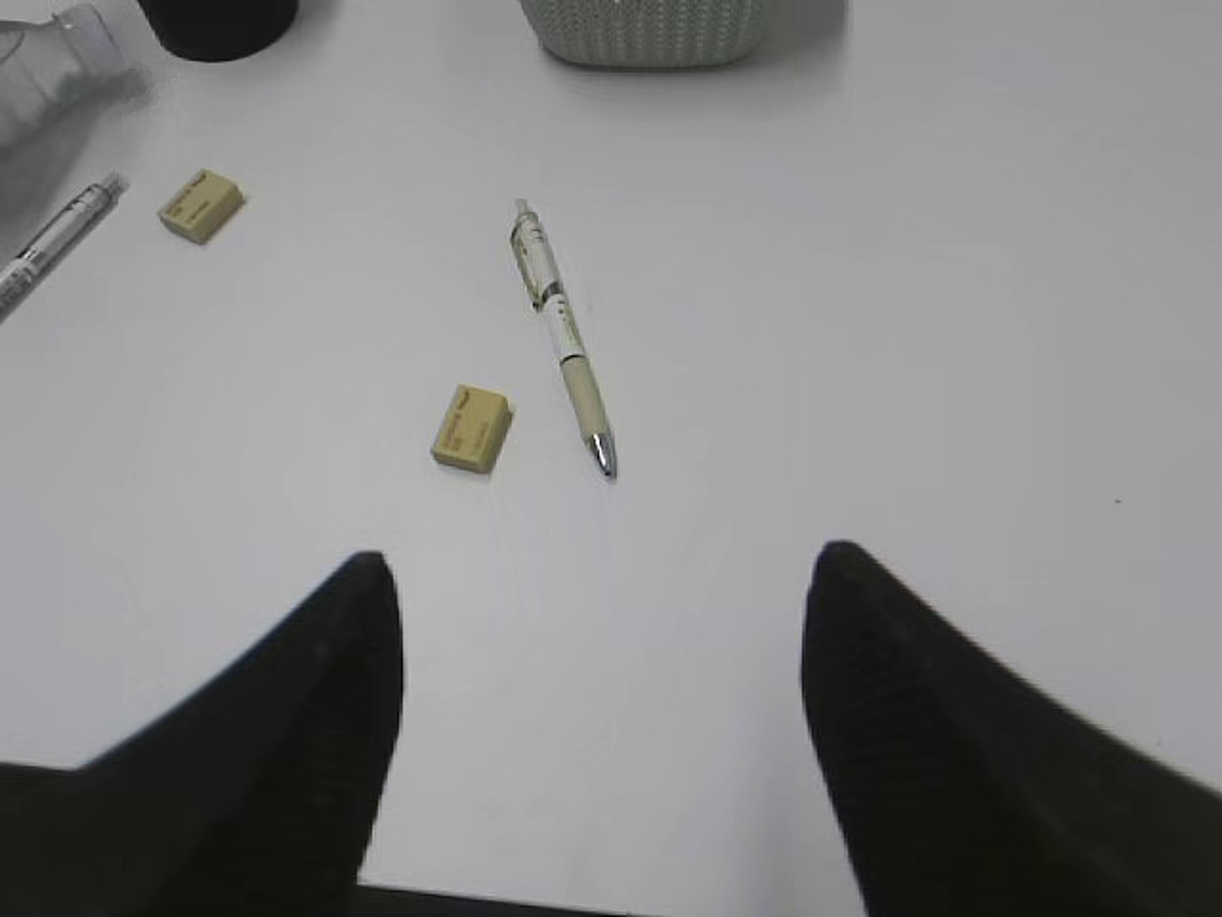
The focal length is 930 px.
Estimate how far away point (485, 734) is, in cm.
32.5
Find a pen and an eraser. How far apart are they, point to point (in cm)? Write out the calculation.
Pen: at (564, 344), depth ≈ 39.3 cm
Eraser: at (472, 426), depth ≈ 37.1 cm
Difference in the image plane ≈ 4.9 cm
Depth difference = 39.3 - 37.1 = 2.2 cm
Total distance = √(difference in the image plane² + depth difference²) = √(4.9² + 2.2²) = 5.4 cm
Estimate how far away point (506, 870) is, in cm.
30.5
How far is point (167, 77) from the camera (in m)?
0.489
